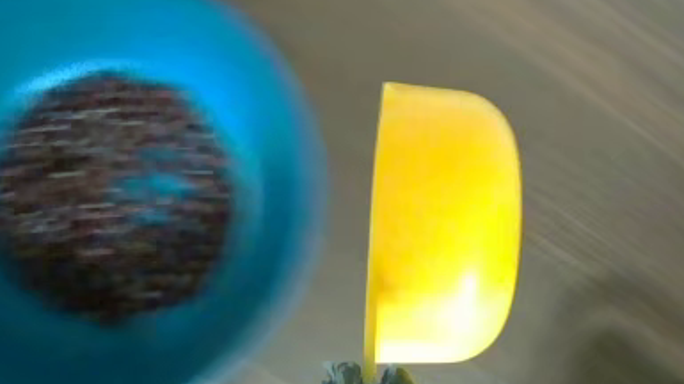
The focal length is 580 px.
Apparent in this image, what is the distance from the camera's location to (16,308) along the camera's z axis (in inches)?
9.98

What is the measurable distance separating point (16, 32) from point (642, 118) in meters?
0.345

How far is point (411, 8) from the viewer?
0.338 metres

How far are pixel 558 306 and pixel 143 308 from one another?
0.233 m

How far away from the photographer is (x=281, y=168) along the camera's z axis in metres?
0.247

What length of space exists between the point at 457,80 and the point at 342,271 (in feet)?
0.430

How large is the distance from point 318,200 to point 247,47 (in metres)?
0.117

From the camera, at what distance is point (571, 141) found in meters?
0.348

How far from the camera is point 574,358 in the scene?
340 mm

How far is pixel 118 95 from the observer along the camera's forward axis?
0.879ft

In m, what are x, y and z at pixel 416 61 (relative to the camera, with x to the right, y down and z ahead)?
(0.044, -0.077, 0.337)

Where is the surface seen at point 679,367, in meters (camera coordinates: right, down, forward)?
(0.213, 0.110, 0.350)

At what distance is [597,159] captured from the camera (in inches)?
13.80

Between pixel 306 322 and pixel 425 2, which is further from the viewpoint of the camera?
pixel 425 2

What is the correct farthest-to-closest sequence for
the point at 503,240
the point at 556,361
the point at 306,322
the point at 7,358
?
the point at 556,361
the point at 306,322
the point at 7,358
the point at 503,240

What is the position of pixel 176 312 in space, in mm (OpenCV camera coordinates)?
(-74, 54, 266)

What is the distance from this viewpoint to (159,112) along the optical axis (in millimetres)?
269

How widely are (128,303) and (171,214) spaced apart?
4.3 cm

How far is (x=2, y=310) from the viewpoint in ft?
0.818

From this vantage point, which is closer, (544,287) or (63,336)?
(63,336)

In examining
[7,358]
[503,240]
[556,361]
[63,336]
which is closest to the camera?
[503,240]

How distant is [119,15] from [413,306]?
7.95 inches

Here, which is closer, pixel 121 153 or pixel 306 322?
pixel 121 153
